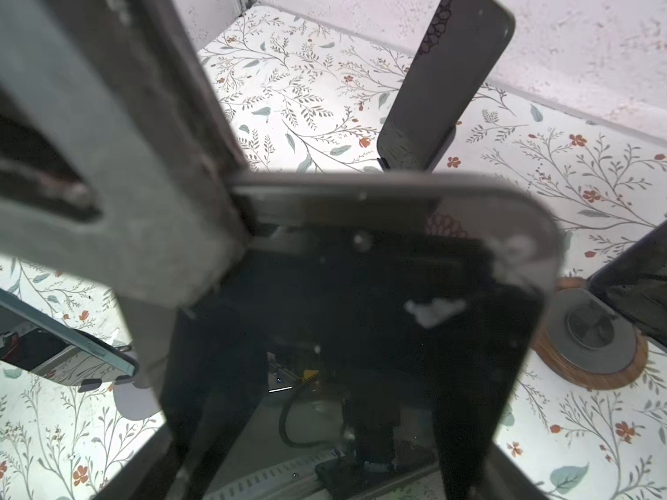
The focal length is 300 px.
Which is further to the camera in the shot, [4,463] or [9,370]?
[9,370]

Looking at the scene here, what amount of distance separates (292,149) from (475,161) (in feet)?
0.784

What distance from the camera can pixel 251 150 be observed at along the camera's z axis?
0.424 metres

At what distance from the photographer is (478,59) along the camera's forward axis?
0.663 feet

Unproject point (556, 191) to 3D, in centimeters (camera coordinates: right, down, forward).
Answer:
(25.0, -6.2, 34.3)

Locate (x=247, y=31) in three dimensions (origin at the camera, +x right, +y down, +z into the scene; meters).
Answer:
(-0.164, -0.390, 0.549)

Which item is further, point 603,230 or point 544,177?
point 544,177

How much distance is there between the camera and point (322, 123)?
429mm

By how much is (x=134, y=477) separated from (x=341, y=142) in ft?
1.303

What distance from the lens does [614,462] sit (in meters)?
0.245

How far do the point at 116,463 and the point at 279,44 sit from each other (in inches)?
23.53

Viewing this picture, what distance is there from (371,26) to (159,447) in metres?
0.608

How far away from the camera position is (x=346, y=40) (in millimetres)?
499

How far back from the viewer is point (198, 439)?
72 millimetres

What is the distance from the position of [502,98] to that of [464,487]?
1.514ft

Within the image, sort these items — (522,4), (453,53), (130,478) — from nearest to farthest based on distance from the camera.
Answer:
1. (130,478)
2. (453,53)
3. (522,4)

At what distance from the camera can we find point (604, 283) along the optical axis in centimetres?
22.5

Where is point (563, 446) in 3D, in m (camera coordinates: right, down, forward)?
(0.186, 0.150, 0.252)

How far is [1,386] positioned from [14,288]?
118 millimetres

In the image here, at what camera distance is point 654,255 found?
0.200 metres

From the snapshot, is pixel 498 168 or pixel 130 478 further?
pixel 498 168

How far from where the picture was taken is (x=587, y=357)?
0.267m

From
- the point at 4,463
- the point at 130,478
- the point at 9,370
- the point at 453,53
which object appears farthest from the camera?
the point at 9,370
